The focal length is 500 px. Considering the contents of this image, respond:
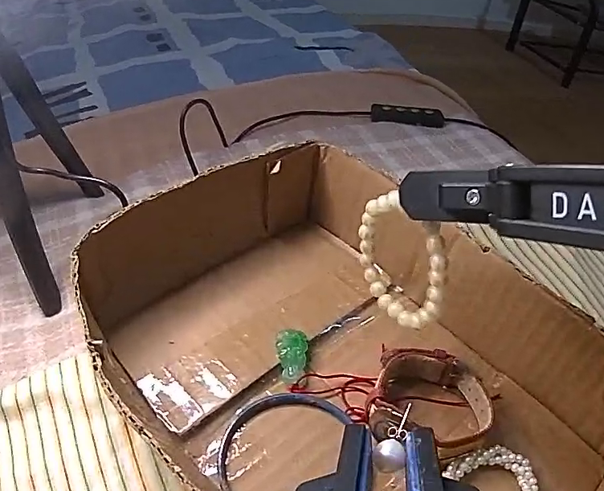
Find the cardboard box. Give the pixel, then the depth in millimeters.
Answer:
(560,323), 215 millimeters

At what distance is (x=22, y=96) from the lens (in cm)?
26.8

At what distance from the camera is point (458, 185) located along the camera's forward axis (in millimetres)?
157

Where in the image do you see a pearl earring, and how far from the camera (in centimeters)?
[389, 453], 11.3 centimeters

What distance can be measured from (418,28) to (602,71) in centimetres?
81.0

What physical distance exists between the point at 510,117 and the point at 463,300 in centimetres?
120.6

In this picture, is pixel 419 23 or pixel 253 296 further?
pixel 419 23

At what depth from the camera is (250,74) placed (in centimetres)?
54.8

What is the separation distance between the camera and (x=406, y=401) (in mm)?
234

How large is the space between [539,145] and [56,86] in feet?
3.69

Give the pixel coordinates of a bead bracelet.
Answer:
(405, 267)

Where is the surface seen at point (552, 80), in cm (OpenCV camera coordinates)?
(87.1, -62.8, 156.1)

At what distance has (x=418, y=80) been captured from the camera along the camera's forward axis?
553 mm

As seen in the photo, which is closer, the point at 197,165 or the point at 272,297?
the point at 272,297

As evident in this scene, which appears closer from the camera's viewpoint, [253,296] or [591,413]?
[591,413]

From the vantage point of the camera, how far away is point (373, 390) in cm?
21.4

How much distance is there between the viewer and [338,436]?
0.22 m

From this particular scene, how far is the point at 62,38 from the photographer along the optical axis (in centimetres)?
66.4

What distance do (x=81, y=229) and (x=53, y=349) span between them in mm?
102

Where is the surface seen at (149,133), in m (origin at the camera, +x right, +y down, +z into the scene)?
(-0.135, -0.100, 0.416)
